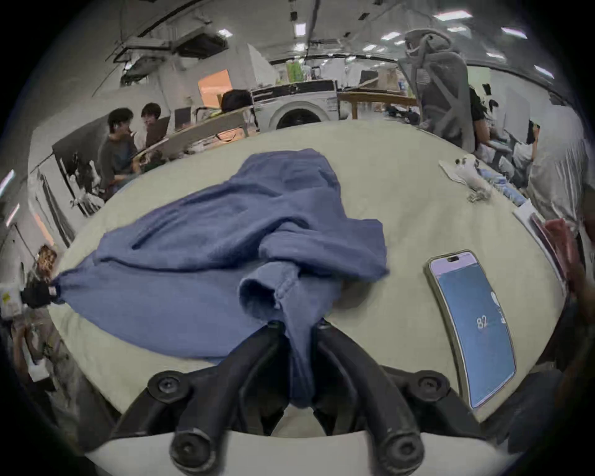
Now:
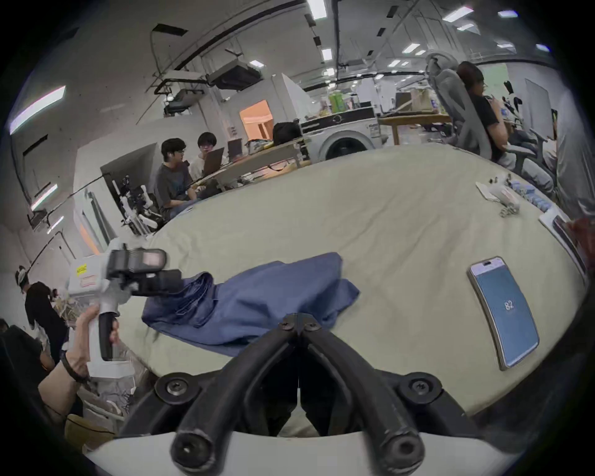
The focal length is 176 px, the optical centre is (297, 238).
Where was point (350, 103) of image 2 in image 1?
[309, 74]
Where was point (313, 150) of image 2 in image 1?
[263, 120]
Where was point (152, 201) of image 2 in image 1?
[100, 178]
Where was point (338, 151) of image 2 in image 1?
[292, 123]
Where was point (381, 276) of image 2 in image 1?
hidden
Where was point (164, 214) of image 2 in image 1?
[108, 191]
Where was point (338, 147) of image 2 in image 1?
[293, 120]
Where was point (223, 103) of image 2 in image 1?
[182, 72]
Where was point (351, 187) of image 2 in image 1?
hidden
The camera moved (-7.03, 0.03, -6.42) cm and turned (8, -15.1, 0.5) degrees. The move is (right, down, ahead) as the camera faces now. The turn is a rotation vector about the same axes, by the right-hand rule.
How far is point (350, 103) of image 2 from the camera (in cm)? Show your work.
Match in image 1: (309, 74)
Lens distortion: too large to triangulate
Estimated depth ≈ 103.3 cm
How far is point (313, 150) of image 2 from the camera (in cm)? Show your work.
Match in image 1: (263, 120)
Lens distortion: too large to triangulate
Estimated depth ≈ 127.2 cm
